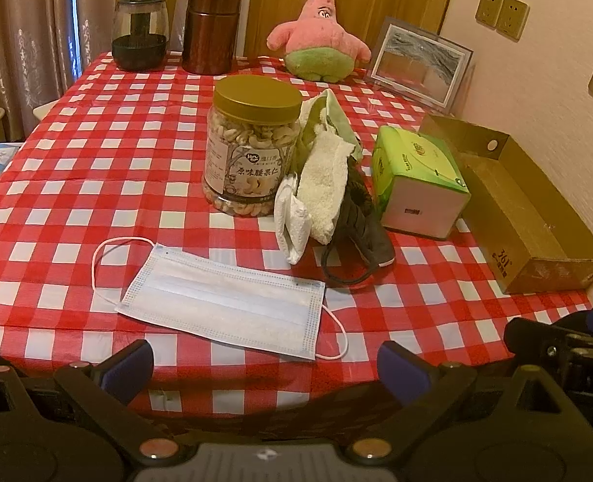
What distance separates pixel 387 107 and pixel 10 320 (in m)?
0.737

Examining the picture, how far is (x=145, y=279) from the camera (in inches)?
12.32

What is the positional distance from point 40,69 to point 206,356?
1.905 m

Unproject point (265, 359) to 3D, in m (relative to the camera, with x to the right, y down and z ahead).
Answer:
(-0.024, 0.095, 0.279)

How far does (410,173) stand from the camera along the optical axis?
374 millimetres

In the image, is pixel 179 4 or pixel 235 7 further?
pixel 179 4

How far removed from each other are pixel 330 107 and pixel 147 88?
15.44 inches

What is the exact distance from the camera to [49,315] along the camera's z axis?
0.261 meters

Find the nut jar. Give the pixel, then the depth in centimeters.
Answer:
(254, 152), 34.9 centimeters

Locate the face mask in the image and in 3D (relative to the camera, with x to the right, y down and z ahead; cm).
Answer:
[222, 306], at (-6.4, 5.7, 30.9)

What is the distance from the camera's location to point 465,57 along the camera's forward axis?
676 millimetres

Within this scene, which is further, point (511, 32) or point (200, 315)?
point (511, 32)

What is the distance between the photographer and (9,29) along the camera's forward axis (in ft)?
3.773

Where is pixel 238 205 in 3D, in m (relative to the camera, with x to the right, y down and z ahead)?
(-0.063, -0.040, 0.394)

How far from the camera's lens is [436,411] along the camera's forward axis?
0.072 meters

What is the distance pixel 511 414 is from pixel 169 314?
10.88 inches

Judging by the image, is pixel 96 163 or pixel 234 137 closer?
pixel 234 137

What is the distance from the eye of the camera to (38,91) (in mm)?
1445

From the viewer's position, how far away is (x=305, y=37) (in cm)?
67.3
